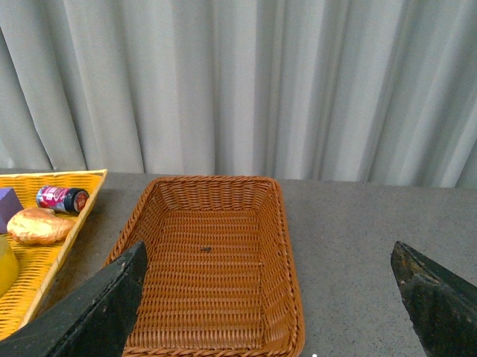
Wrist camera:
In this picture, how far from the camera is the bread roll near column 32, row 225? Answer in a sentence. From where the picture was taken, the bread roll near column 32, row 225 is about 469 millimetres away.
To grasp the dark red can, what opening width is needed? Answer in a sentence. The physical width of the dark red can comes out to 42 millimetres.
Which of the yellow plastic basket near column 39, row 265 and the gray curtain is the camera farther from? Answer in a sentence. Of the yellow plastic basket near column 39, row 265 and the gray curtain, the camera is farther from the gray curtain.
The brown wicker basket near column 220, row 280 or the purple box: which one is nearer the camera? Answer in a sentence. Between the brown wicker basket near column 220, row 280 and the purple box, the one more in the foreground is the brown wicker basket.
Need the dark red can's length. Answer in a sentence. The overall length of the dark red can works out to 89 millimetres.
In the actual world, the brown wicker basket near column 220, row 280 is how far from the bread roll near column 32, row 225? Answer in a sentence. The direct distance between the brown wicker basket near column 220, row 280 and the bread roll near column 32, row 225 works out to 316 millimetres.
